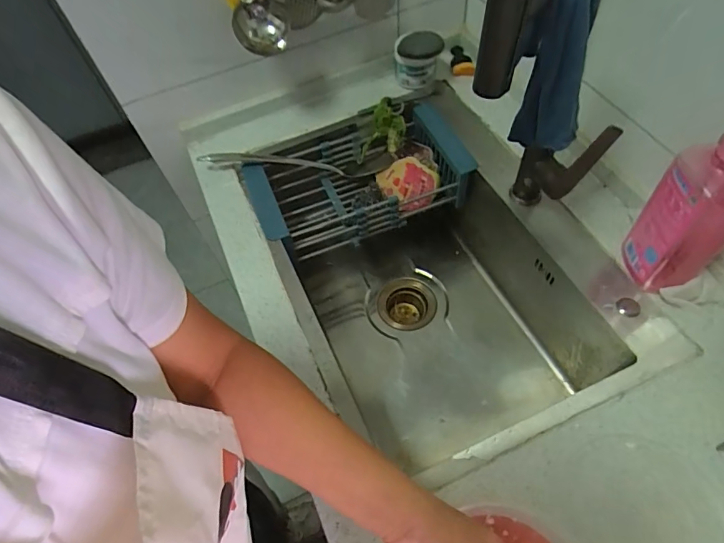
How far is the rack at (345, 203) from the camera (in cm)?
82.3
